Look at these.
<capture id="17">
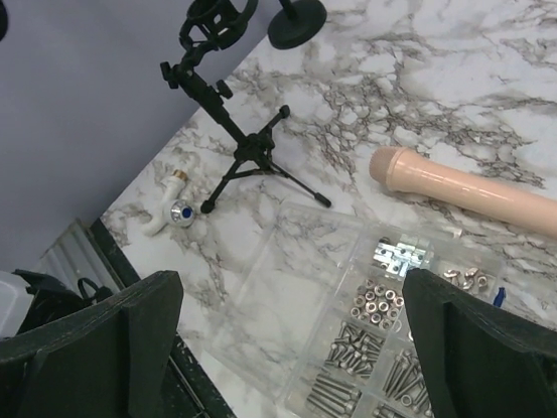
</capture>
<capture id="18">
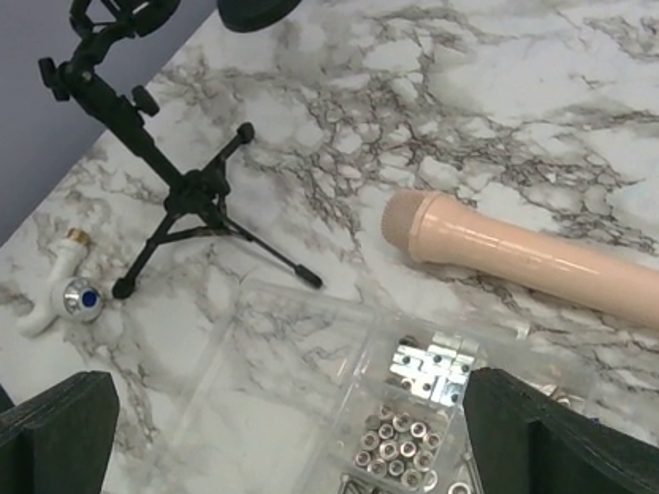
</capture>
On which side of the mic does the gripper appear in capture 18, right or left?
left

